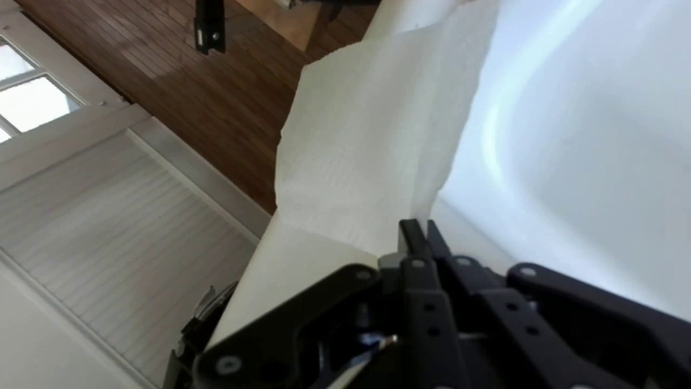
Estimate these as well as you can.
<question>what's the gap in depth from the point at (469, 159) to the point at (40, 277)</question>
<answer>Looks like 1.32 m.</answer>
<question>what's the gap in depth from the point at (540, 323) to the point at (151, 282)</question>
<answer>Looks like 1.62 m.</answer>
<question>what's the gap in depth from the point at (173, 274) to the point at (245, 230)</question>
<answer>Looks like 0.28 m.</answer>
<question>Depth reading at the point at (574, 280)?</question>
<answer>It's about 0.12 m away.</answer>
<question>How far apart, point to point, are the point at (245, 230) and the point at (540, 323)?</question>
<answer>Just about 2.03 m.</answer>
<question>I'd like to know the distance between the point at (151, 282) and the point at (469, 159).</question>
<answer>Close to 1.77 m.</answer>
